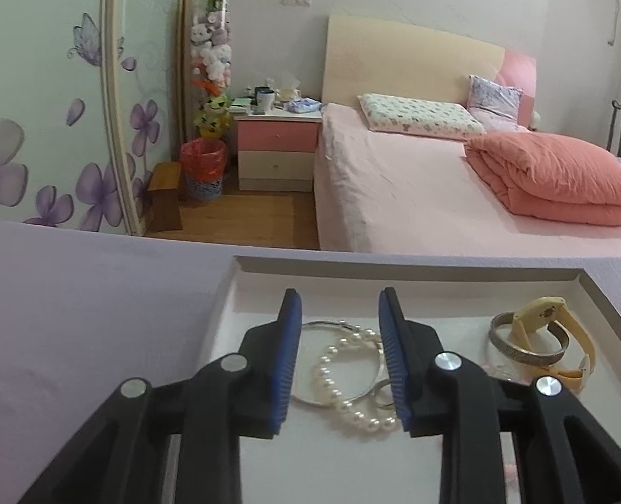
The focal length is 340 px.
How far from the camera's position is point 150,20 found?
1.208m

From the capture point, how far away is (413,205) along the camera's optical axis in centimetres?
102.1

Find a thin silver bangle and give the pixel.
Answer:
(324, 328)

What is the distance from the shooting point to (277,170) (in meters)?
1.830

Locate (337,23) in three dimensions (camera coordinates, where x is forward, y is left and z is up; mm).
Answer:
(1600, -130, 1290)

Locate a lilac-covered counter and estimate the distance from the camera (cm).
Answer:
(67, 326), 21.0 cm

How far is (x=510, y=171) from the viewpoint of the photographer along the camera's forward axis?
3.416 feet

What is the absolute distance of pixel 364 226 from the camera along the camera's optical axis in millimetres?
914

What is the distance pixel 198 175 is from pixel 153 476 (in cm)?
177.7

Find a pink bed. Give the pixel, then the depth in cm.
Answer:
[423,198], 106.3 cm

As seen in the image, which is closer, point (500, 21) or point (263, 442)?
point (263, 442)

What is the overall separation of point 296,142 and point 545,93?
6.265 feet

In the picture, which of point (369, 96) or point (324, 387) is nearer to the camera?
point (324, 387)

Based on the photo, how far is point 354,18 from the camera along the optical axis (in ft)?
5.198

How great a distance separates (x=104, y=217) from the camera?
3.883 feet

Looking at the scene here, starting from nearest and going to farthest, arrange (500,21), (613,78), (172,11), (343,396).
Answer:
(343,396), (172,11), (500,21), (613,78)

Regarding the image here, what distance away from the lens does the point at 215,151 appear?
1761 millimetres

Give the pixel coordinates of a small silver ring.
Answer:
(380, 394)

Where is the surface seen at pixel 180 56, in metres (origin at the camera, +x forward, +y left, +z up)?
(1.648, 0.803, 1.125)

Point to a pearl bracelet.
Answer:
(341, 387)

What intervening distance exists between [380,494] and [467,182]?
1.264m

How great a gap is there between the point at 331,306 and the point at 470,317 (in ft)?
0.367

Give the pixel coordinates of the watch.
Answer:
(545,326)
